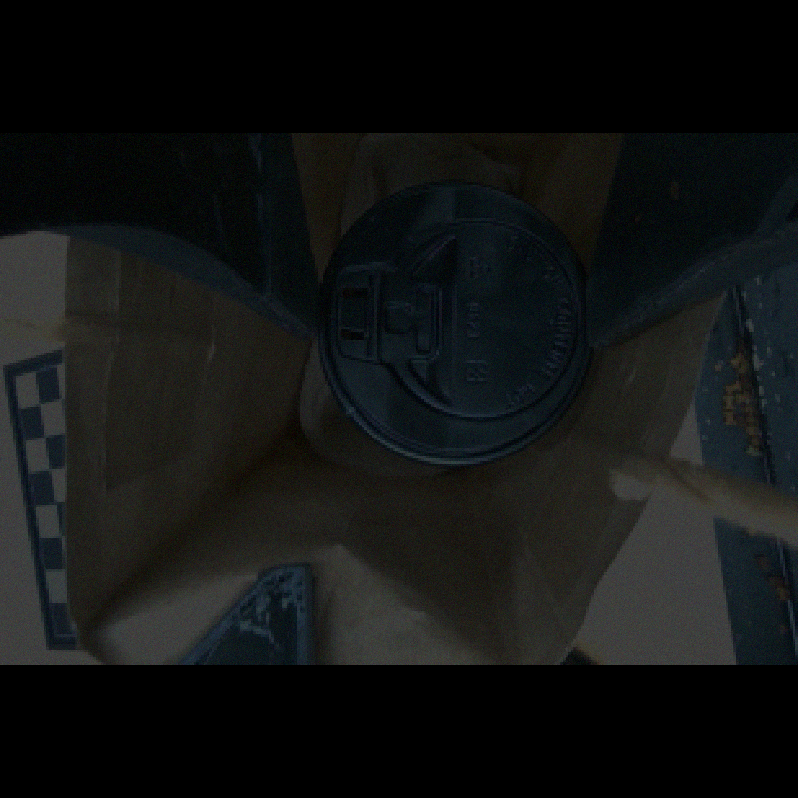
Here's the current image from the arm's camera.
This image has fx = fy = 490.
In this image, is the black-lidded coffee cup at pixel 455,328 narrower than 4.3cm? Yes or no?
no
